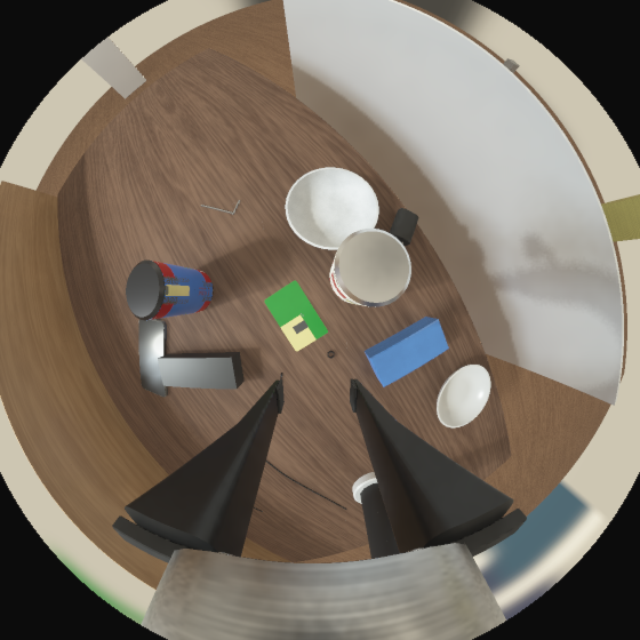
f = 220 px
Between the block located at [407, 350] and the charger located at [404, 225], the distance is 0.167 m.
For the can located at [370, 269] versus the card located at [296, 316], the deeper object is the card.
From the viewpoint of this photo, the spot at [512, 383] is 1.039 m away.
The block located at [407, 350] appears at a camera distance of 0.266 m.
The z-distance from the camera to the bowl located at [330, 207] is 0.285 m.
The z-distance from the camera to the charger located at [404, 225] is 0.266 m.
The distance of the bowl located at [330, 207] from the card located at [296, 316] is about 0.163 m.
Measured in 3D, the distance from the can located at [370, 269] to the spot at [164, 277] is 0.205 m.
